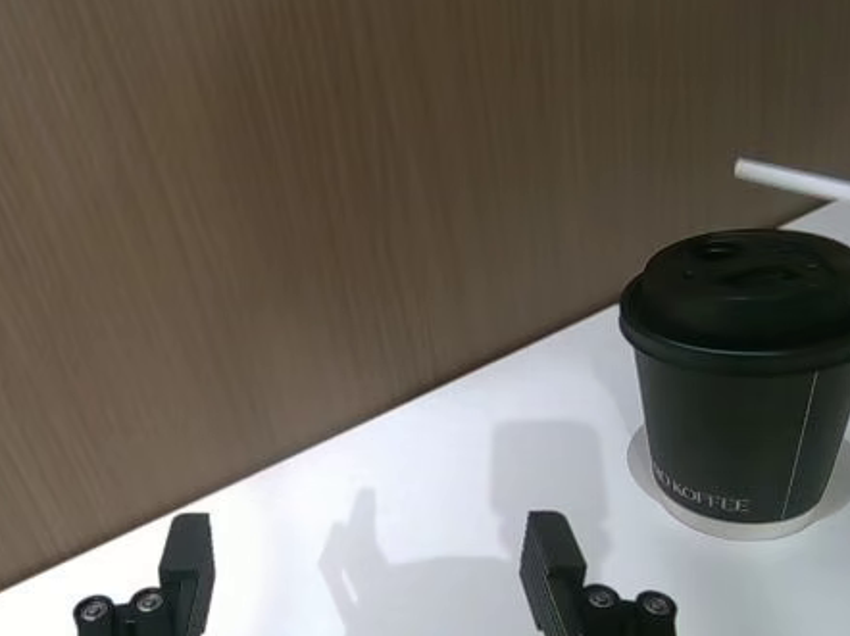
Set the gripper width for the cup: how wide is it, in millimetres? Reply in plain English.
That'd be about 82 millimetres.

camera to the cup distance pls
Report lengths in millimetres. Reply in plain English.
It's 239 millimetres away.

